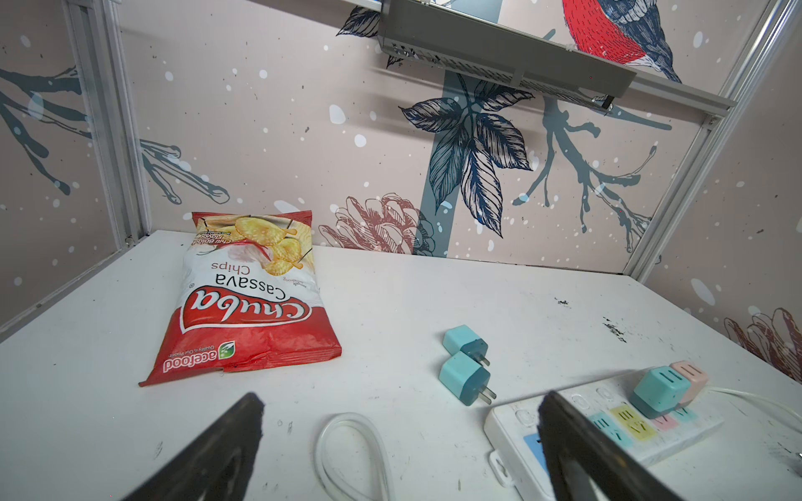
Going straight to the pink plug at column 694, row 374 from the teal plug at column 463, row 376, does the wrist move toward the image's right or left side?
(A) right (B) left
=> (A) right
Suppose the white power strip is rotated so it points at the teal plug at column 463, row 376. Does it then point right or left in the camera's view?
(A) right (B) left
=> (B) left
Would you need to add to the pink plug at column 694, row 374's x-coordinate to reach the centre's x?
(A) yes (B) no
=> (B) no
